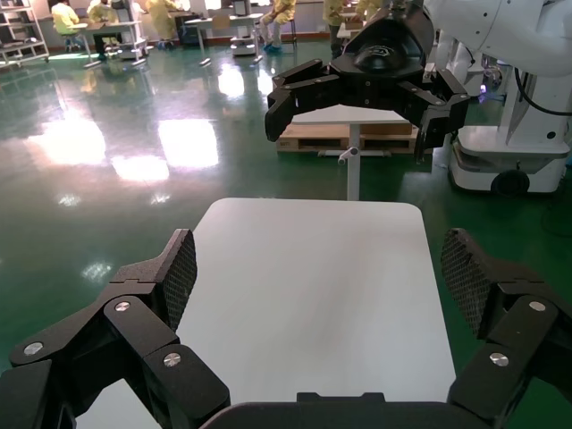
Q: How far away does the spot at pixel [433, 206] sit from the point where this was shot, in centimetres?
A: 212 centimetres
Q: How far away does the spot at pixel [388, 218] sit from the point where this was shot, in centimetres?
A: 97 centimetres
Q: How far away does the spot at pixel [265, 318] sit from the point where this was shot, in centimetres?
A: 70 centimetres
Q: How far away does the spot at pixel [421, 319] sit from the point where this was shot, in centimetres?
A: 70 centimetres
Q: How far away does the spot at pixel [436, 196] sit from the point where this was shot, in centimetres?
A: 220 centimetres
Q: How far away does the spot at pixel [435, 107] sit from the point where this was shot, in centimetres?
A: 28 centimetres
